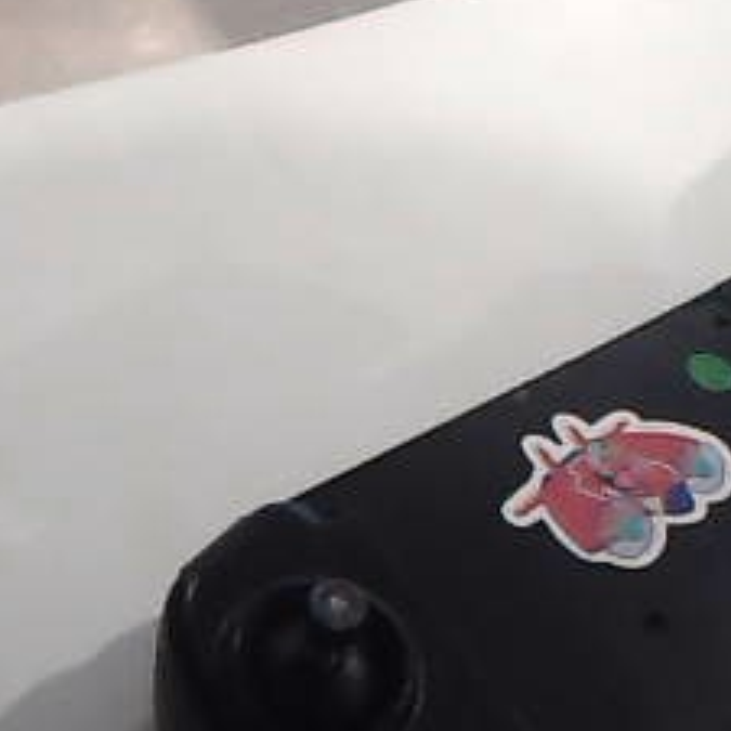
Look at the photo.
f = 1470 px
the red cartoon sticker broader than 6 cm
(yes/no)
no
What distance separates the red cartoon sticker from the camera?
The red cartoon sticker sits about 28.4 cm away.
